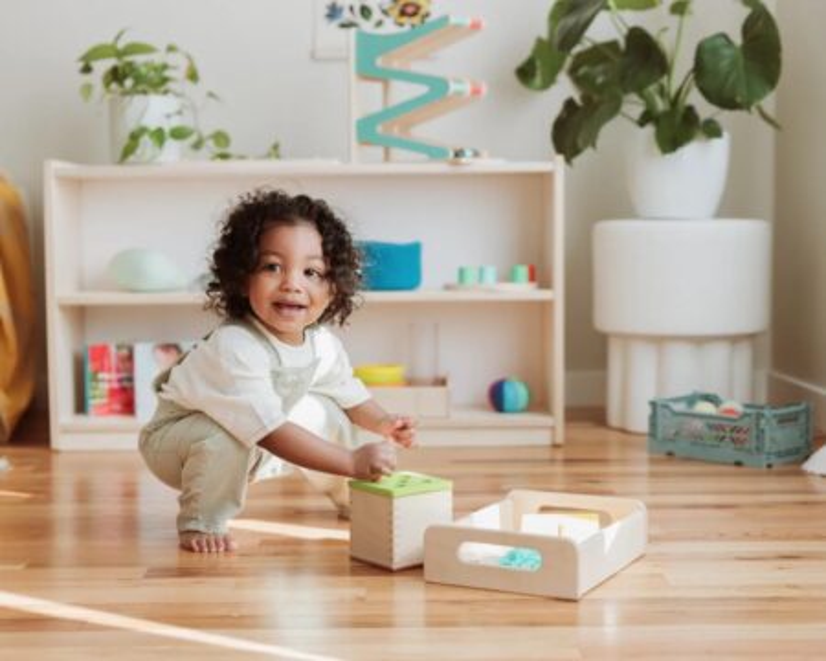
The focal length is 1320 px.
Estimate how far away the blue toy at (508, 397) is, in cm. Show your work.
Edges: (488, 395), (529, 395)
Real span ≈ 9.3 cm
Span in pixels = 529 - 488 = 41 px
Depth = focal length × real span / span in pixels = 1320 × 9.3 / 41 = 299.4 cm
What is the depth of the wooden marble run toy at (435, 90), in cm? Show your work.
Edges: (435, 17), (435, 160)
Real span ≈ 31.2 cm
Span in pixels = 160 - 17 = 143 px
Depth = focal length × real span / span in pixels = 1320 × 31.2 / 143 = 288.0 cm
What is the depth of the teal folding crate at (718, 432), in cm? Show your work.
Edges: (648, 420), (813, 438)
Real span ≈ 33.0 cm
Span in pixels = √((813 - 648)² + (438 - 420)²) = 166 px
Depth = focal length × real span / span in pixels = 1320 × 33.0 / 166 = 262.4 cm
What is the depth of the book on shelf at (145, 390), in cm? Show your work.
Edges: (190, 340), (141, 423)
Real span ≈ 21.2 cm
Span in pixels = √((190 - 141)² + (423 - 340)²) = 96 px
Depth = focal length × real span / span in pixels = 1320 × 21.2 / 96 = 291.5 cm
